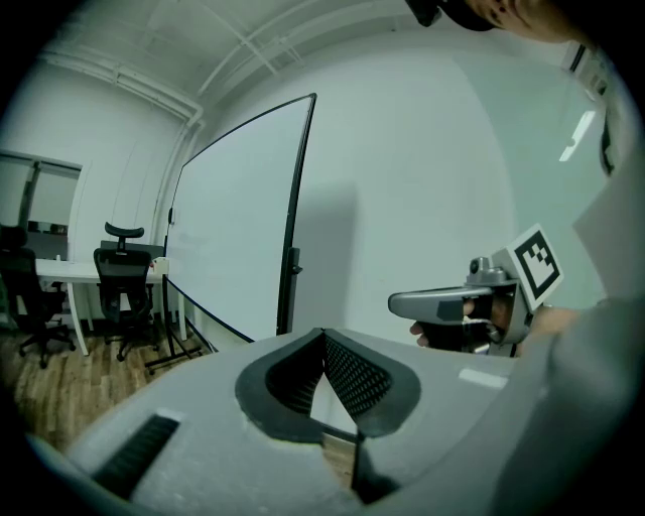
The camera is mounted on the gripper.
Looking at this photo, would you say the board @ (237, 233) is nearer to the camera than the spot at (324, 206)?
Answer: yes
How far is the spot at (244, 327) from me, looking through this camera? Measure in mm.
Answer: 445
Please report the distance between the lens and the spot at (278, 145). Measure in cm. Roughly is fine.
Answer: 43
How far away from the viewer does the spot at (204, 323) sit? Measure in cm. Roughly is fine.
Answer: 128
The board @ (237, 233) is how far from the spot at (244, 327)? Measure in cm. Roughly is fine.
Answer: 32
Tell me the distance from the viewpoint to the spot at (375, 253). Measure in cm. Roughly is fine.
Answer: 62
